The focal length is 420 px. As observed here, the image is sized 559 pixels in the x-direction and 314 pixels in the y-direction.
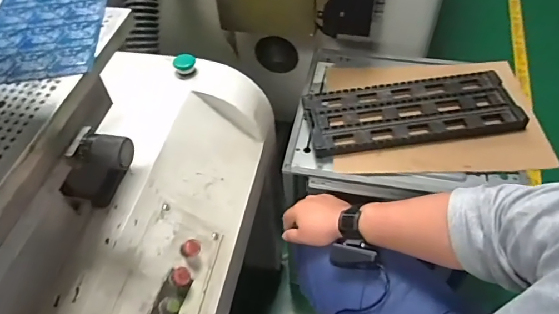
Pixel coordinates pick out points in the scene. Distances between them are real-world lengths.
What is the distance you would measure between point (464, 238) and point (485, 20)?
2113 mm

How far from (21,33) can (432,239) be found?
1.876 feet

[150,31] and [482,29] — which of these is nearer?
[150,31]

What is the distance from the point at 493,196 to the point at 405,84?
0.486 meters

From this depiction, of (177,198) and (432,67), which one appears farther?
(432,67)

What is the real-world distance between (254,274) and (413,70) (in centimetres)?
74.1

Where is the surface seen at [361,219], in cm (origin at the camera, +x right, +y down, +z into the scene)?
(12.3, 9.3, 63.0)

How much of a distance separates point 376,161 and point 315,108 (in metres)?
0.178

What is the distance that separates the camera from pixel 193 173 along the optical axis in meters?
0.647

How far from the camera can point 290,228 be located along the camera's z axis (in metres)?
0.730

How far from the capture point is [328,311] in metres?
0.668

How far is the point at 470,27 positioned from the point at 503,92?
1.560 meters

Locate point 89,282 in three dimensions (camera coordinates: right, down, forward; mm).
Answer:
(-226, 150, 501)

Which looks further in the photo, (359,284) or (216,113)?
(216,113)

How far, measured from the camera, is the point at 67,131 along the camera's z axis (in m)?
0.430

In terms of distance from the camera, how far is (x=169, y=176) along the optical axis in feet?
2.020

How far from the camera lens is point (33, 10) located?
0.520m

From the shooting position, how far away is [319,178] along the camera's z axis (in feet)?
2.773

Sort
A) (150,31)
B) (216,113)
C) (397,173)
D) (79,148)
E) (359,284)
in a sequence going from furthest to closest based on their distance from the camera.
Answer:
(150,31), (397,173), (216,113), (359,284), (79,148)

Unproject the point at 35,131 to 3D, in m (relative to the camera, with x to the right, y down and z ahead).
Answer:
(-0.226, -0.024, 0.392)

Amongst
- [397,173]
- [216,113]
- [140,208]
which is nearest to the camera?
[140,208]

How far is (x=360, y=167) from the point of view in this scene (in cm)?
83.2

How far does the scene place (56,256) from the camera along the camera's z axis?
1.604 ft
